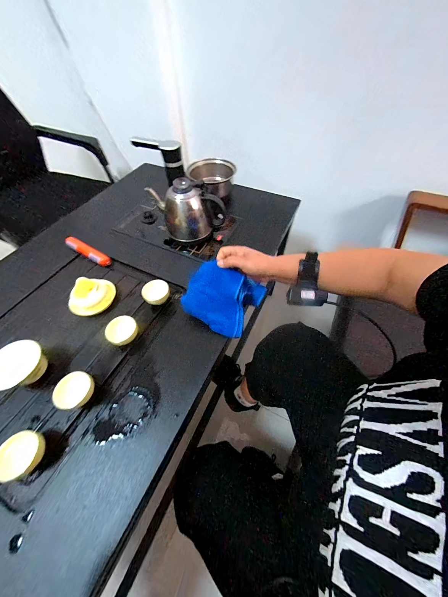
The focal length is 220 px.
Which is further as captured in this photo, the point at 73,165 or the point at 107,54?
the point at 73,165

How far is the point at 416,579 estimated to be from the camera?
14.8 centimetres

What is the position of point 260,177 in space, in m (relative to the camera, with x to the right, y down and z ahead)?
(0.126, -0.422, 0.756)

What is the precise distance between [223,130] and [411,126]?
0.57m

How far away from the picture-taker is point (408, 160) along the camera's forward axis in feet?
2.00

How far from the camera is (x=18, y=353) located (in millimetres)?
397

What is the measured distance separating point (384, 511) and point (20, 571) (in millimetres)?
450

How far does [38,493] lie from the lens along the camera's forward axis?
33.5 cm

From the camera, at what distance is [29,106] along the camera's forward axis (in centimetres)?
94.3

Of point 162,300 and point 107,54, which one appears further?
point 107,54

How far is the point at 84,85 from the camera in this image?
36.47 inches

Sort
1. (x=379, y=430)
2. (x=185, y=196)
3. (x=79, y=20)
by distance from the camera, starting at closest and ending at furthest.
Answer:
(x=379, y=430), (x=185, y=196), (x=79, y=20)

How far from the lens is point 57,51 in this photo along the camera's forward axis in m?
0.85

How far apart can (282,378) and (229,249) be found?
30.1cm

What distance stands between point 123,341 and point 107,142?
114.9cm

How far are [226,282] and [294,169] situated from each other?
0.48 metres

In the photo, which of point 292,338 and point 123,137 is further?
point 123,137

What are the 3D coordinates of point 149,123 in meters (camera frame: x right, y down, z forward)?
(-0.344, -0.810, 1.002)

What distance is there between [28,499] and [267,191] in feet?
3.15

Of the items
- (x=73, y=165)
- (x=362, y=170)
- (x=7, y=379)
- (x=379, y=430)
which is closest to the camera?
(x=379, y=430)

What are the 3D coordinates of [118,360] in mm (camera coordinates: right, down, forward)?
(-226, 133, 464)

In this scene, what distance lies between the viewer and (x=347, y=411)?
28.9 centimetres

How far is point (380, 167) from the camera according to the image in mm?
638
